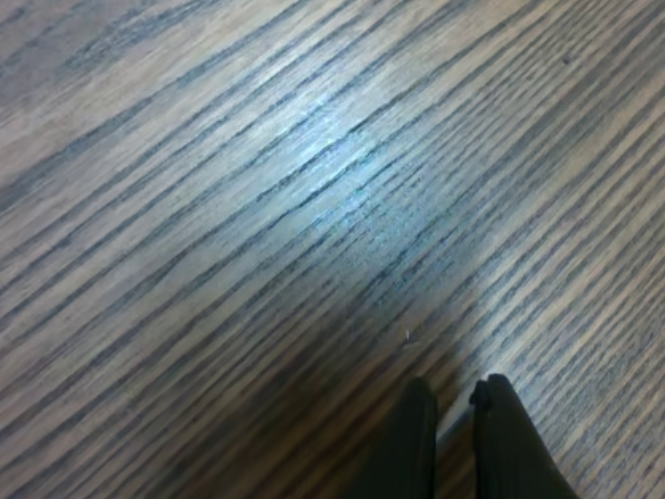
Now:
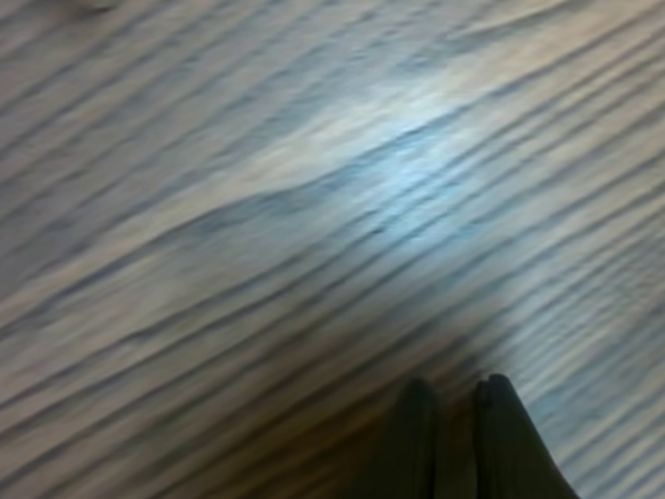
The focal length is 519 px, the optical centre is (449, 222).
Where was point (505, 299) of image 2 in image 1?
[215, 292]
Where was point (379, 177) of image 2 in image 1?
[55, 187]
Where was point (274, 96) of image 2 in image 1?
out of view
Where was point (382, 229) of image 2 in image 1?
[65, 243]
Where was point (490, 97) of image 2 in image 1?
[175, 84]
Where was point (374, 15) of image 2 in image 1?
[27, 11]
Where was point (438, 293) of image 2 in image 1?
[138, 299]
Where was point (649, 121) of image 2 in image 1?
[356, 84]
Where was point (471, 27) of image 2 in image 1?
[145, 12]
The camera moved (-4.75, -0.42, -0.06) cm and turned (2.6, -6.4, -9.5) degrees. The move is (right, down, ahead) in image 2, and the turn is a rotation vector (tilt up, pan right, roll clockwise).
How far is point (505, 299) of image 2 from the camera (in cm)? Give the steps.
Match in image 1: (215, 292)
Lens distortion: small
Corrected for the turn = (215, 292) rotated by (-2.6, 6.4, 9.5) degrees = (271, 279)
Shift in x = 271 - 505 = -234 px
Pixels from centre = 271 - 449 = -178 px
Depth = (focal length * move right - pixels from centre * move ahead) / shift = (519 * (-4.75) - (-178) * (-0.06)) / (-234) = (-2465.25 - 10.68) / (-234) = -2475.93 / (-234) = 10.6 cm
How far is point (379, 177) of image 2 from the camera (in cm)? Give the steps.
Match in image 1: (55, 187)
Lens distortion: small
Corrected for the turn = (55, 187) rotated by (-2.6, 6.4, 9.5) degrees = (149, 157)
Shift in x = 149 - 379 = -230 px
Pixels from centre = 149 - 449 = -300 px
Depth = (focal length * move right - pixels from centre * move ahead) / shift = (519 * (-4.75) - (-300) * (-0.06)) / (-230) = (-2465.25 - 18) / (-230) = -2483.25 / (-230) = 10.8 cm
